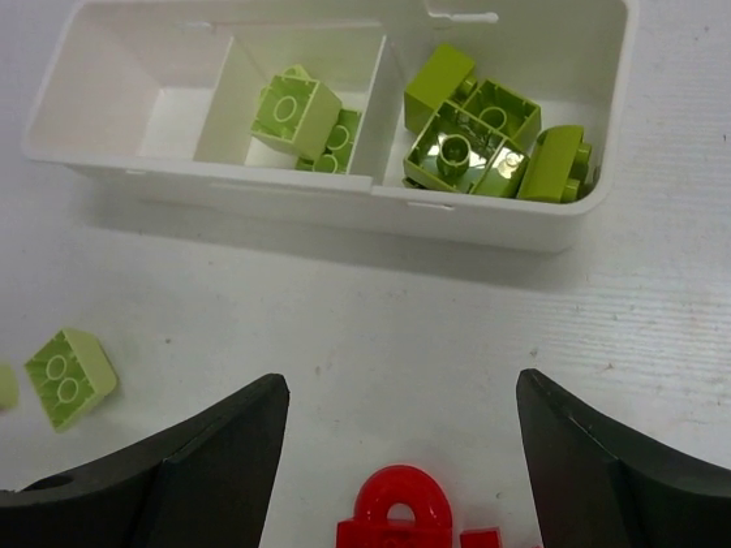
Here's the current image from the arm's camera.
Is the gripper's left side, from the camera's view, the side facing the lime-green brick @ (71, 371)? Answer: yes
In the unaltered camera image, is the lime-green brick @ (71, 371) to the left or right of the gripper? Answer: left
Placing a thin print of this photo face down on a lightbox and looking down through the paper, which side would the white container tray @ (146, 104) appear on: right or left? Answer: right
